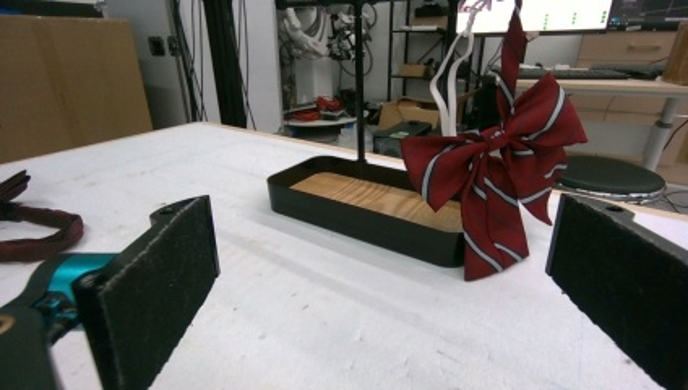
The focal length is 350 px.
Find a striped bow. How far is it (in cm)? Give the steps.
Pixel: (455, 164)
Edge pixels: (413, 185), (570, 104)
Size in pixels = sqrt((570 - 413)^2 + (185 - 104)^2) = 177 px
Physical size ≈ 12.6 cm
Distance from the camera = focal length * physical size / size in pixels = 350 * 12.6 / 177 = 24.9 cm
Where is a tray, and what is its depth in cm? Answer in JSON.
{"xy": [323, 186], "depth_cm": 37.7}
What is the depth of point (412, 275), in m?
0.252
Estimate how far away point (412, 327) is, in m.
0.207
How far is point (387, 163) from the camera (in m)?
0.479
